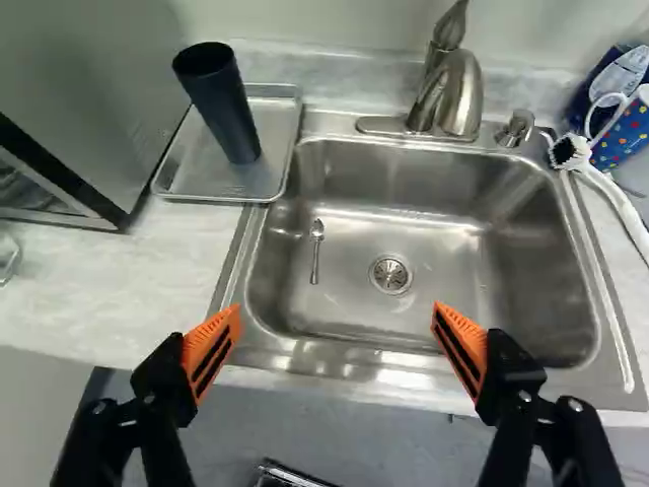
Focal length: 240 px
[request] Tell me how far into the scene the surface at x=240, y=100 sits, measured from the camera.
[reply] Roughly 37.6 centimeters
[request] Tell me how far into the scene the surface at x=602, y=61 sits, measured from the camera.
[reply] Roughly 41.5 centimeters
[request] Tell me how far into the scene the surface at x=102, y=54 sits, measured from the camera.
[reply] Roughly 31.4 centimeters
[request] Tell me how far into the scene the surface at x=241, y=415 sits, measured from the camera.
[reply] Roughly 99.1 centimeters
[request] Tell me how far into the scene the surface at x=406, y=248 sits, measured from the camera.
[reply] Roughly 63.7 centimeters
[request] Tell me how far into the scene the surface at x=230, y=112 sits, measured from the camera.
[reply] Roughly 37.5 centimeters
